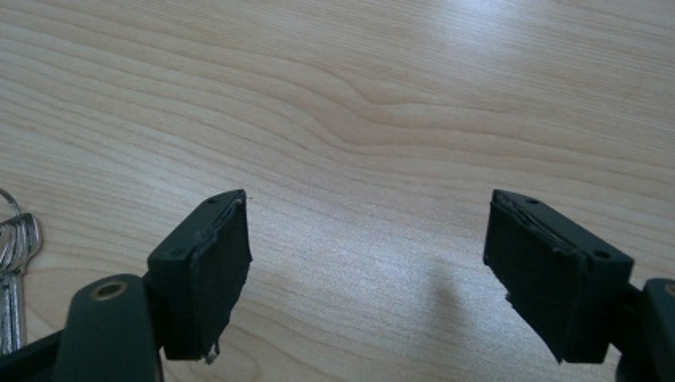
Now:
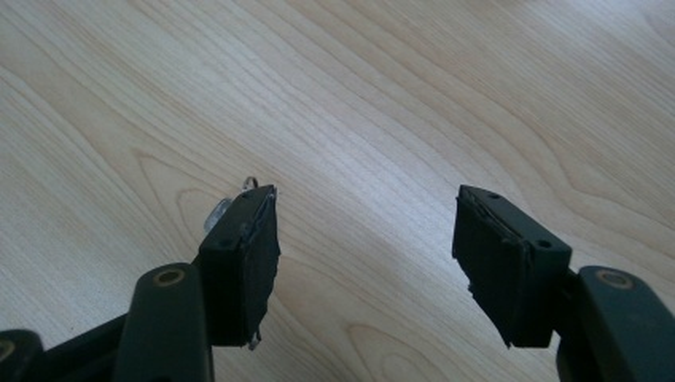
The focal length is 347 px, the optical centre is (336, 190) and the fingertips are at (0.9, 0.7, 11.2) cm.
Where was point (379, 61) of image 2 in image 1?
[154, 58]
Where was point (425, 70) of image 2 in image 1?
[202, 52]
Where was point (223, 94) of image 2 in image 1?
out of view
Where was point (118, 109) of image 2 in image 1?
out of view
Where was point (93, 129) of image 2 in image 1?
out of view
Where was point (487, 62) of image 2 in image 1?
[266, 31]
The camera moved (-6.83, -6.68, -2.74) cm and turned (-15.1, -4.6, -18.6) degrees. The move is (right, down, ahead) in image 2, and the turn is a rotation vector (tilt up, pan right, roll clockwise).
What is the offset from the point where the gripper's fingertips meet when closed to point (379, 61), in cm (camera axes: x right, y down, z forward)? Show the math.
Same point in image 1: (154, 58)
Lens distortion: small
Without the rotation = (154, 58) rotated by (15.1, 4.6, 18.6) degrees = (233, -110)
Disparity in y = -110 − 61 = -171 px
Pixels from centre = -110 − 190 = -300 px
Depth = (focal length × move down − pixels from centre × move ahead) ÷ disparity = (347 × (-6.68) − (-300) × (-2.74)) ÷ (-171) = (-2317.96 − 822) ÷ (-171) = -3139.96 ÷ (-171) = 18.4 cm
Right of the camera = (x − centre x) × depth ÷ focal length = (379 − 336) × 18.4 ÷ 347 = 2.3 cm
Down from the camera = (y − centre y) × depth ÷ focal length = (61 − 190) × 18.4 ÷ 347 = -6.8 cm
Offset = (right, down, depth) − fingertips = (2.3, -6.8, 18.4) − (0.9, 0.7, 11.2) = (1.4, -7.5, 7.2) cm
Between the fingers? no
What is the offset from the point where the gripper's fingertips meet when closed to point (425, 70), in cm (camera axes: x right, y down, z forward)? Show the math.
Same point in image 1: (202, 52)
Lens distortion: small
Without the rotation = (202, 52) rotated by (15.1, 4.6, 18.6) degrees = (287, -102)
Disparity in y = -102 − 70 = -172 px
Pixels from centre = -102 − 190 = -292 px
Depth = (focal length × move down − pixels from centre × move ahead) ÷ disparity = (347 × (-6.68) − (-292) × (-2.74)) ÷ (-172) = (-2317.96 − 800.08) ÷ (-172) = -3118.04 ÷ (-172) = 18.1 cm
Right of the camera = (x − centre x) × depth ÷ focal length = (425 − 336) × 18.1 ÷ 347 = 4.6 cm
Down from the camera = (y − centre y) × depth ÷ focal length = (70 − 190) × 18.1 ÷ 347 = -6.3 cm
Offset = (right, down, depth) − fingertips = (4.6, -6.3, 18.1) − (0.9, 0.7, 11.2) = (3.7, -7.0, 6.9) cm
Between the fingers? no
